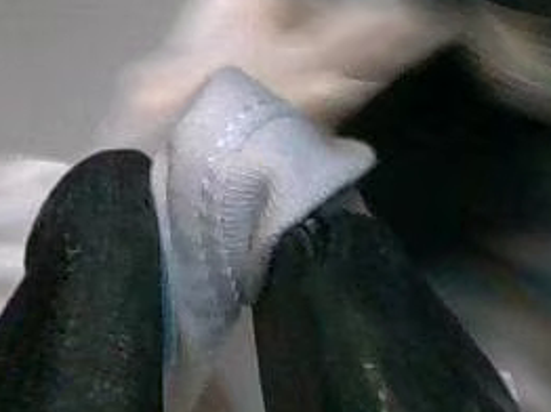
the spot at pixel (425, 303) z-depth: 7 cm
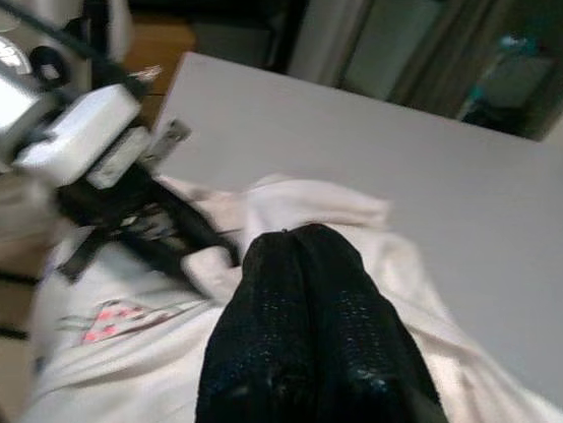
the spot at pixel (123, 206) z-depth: 22 cm
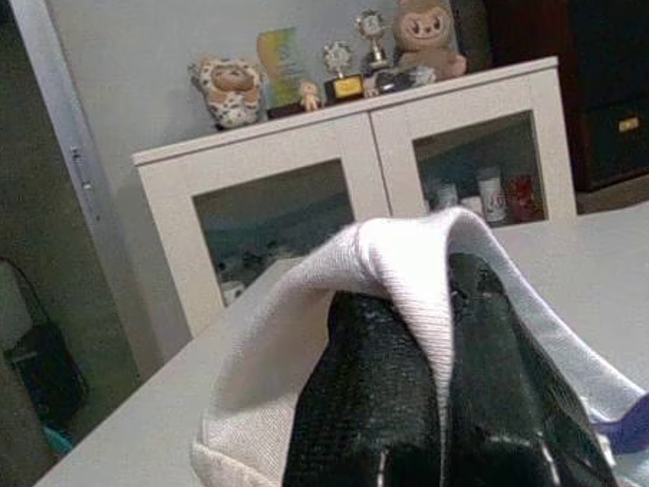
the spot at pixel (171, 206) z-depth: 90 cm
